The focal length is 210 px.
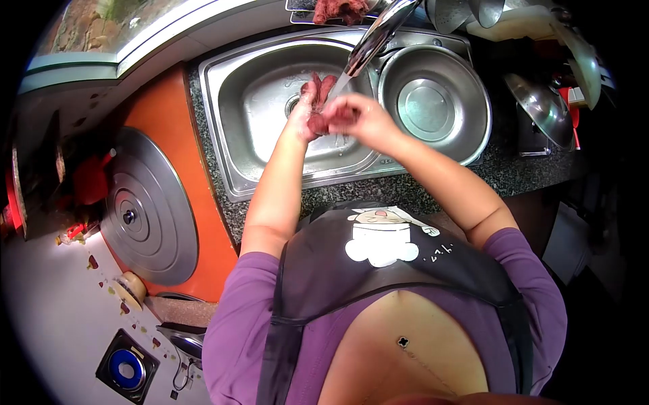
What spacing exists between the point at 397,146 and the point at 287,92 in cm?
51.0

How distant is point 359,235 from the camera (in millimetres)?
247

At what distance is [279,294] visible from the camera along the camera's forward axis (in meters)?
0.198

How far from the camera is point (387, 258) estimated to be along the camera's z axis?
227 millimetres

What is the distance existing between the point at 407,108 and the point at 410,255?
1.661ft

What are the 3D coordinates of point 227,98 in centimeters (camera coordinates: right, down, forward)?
(-25.8, -31.7, 50.4)

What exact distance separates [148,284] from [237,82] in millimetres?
998

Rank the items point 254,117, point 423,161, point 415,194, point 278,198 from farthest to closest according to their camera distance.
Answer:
point 254,117 → point 415,194 → point 278,198 → point 423,161

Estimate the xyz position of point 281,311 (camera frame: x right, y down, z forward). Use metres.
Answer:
(-0.033, 0.098, 0.180)

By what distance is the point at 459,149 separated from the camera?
0.498 m

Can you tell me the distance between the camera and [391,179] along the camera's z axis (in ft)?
1.789

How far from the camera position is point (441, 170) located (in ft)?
0.886

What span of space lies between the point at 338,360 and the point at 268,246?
0.199 m

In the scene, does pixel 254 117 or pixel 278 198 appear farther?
pixel 254 117

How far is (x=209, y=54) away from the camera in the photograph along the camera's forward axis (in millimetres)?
400

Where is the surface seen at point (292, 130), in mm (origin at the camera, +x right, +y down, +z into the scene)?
(-49, -160, 405)

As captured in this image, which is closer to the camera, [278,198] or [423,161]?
[423,161]

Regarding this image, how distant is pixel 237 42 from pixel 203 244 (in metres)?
0.627

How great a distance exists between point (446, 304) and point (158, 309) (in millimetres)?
1294

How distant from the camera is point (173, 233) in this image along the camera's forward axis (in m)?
0.592

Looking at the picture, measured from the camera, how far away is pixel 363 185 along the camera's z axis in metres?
0.554

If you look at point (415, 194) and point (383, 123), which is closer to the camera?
point (383, 123)

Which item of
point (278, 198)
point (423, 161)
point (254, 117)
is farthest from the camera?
point (254, 117)
